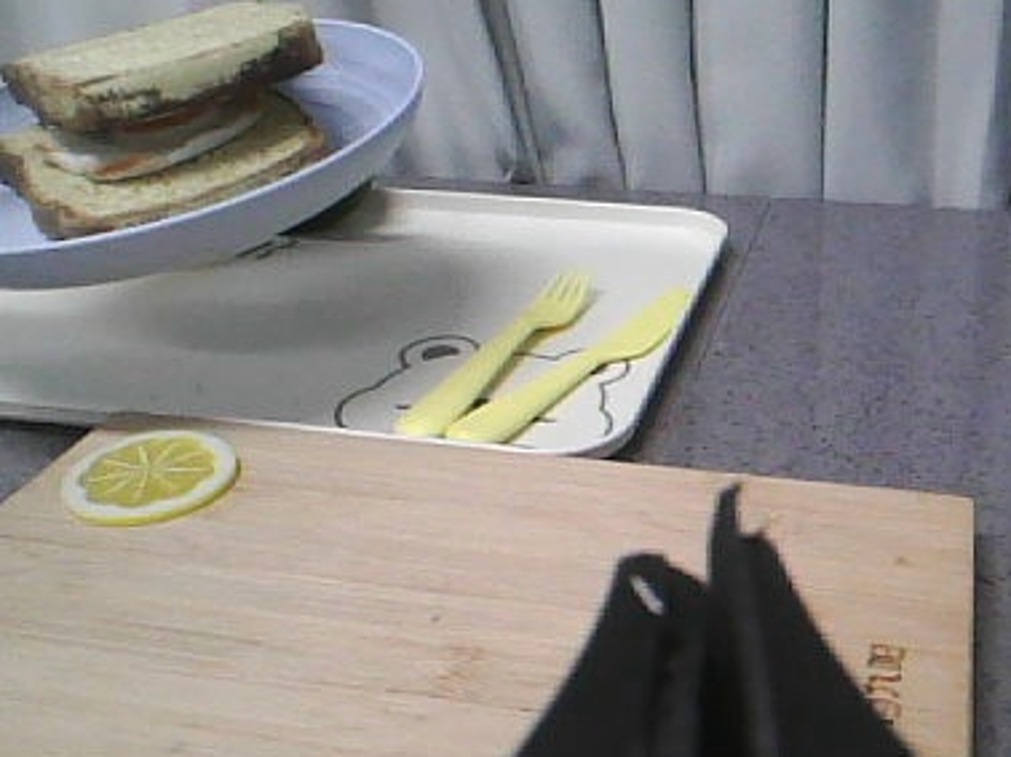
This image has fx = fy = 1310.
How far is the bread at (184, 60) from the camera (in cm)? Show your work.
Real span ≈ 12.2 cm
Edges: (22, 103), (315, 27)
Apparent span = √((315 − 22)² + (103 − 27)²) = 303 px
Depth = focal length × real span ÷ apparent span = 1310 × 12.2 ÷ 303 = 52.7 cm
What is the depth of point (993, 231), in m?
0.728
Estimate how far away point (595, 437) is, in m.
0.516
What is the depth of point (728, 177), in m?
0.788
